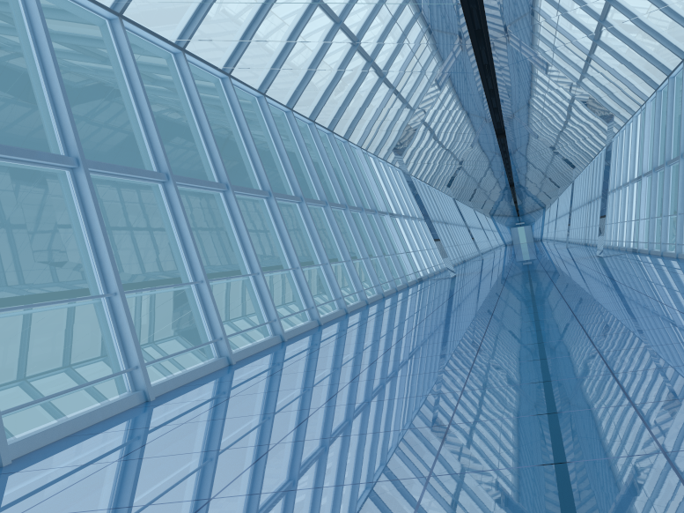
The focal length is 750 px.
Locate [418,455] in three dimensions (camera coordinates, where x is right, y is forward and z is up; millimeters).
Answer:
(383, 4149, -916)

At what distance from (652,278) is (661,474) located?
1043 centimetres

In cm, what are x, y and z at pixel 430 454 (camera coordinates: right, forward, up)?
(44, 413, -91)

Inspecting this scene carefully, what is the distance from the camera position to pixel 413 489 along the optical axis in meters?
3.61

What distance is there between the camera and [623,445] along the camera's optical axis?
12.2ft

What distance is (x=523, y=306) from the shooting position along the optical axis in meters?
11.3

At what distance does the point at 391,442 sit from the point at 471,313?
23.3 ft

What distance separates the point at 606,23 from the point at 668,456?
9193 millimetres

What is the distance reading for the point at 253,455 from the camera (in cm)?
473

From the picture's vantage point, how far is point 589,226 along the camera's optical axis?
42.9 m

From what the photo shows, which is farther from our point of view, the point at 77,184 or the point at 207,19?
the point at 207,19

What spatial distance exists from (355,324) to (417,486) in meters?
8.81

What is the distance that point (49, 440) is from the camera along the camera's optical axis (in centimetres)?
613

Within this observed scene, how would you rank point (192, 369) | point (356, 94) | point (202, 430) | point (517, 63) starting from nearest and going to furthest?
point (202, 430) < point (192, 369) < point (517, 63) < point (356, 94)

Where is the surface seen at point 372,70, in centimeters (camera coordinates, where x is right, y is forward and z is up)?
(50, 1237, 301)

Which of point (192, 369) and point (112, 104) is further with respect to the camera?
point (112, 104)

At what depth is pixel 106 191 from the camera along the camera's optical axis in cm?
3731

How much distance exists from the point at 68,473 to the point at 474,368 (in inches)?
119

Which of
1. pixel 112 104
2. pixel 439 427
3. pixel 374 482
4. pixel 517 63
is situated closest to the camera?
pixel 374 482

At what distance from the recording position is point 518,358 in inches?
263

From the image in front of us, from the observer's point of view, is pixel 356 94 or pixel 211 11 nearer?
pixel 211 11

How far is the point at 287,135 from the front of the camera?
32.8 meters

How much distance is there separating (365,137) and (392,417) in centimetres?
1755
